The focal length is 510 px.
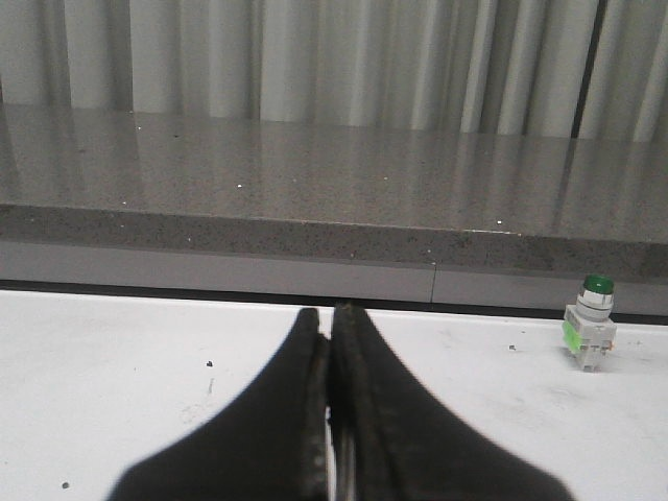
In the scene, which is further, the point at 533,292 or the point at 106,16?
the point at 106,16

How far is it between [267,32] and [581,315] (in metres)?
0.85

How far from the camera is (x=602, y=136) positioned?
112.0cm

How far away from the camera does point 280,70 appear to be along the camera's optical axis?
1.07m

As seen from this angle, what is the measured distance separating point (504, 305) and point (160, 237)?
1.210ft

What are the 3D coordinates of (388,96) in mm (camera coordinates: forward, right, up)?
(1121, 118, 286)

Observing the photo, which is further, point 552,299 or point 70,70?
point 70,70

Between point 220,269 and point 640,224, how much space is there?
45.1 centimetres

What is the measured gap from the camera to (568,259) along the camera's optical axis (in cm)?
51.5

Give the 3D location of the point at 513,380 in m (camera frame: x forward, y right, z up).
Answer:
(0.441, 0.153, -0.131)

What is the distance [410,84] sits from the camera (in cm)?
109.0

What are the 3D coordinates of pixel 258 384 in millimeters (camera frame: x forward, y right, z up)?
(86, -13, -26)

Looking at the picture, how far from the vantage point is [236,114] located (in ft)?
3.67

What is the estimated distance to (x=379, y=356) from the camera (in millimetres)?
95

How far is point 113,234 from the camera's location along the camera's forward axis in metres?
0.52

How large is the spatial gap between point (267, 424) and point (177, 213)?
470 millimetres

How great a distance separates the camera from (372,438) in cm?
7.2

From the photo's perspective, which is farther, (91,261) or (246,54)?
(246,54)

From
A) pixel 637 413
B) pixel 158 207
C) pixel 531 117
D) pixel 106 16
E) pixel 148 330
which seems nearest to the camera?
pixel 637 413

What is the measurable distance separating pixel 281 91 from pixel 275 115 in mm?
55

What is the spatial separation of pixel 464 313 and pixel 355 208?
16.3 cm

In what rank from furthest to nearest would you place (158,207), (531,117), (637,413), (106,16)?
(531,117) > (106,16) > (158,207) > (637,413)

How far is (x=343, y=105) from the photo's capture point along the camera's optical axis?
111.5cm
